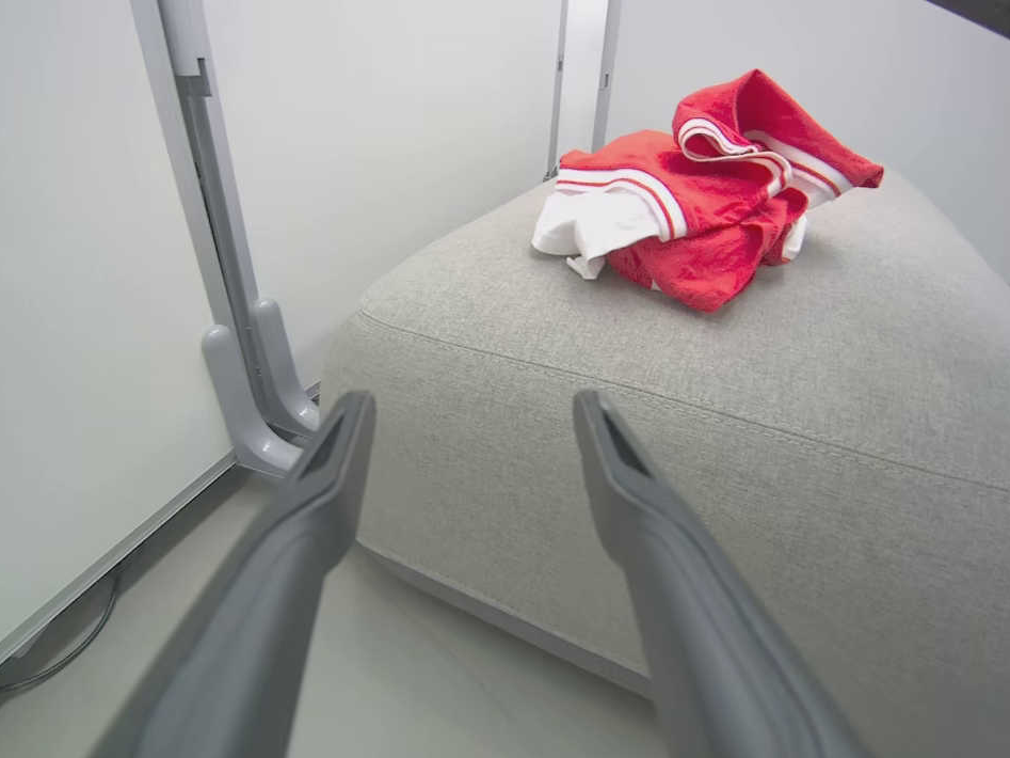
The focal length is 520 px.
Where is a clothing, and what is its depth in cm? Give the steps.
Position in the image: (705, 202)
Endpoints: (578, 275), (811, 118)
Apparent size = sqrt((811 - 578)^2 + (275 - 118)^2) = 281 px
Real size ≈ 20.3 cm
Distance from the camera = focal length * real size / apparent size = 520 * 20.3 / 281 = 37.6 cm
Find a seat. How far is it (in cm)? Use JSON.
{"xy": [823, 426], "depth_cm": 28.2}
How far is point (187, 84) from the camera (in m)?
0.498
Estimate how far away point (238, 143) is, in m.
0.564
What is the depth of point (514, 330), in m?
0.364
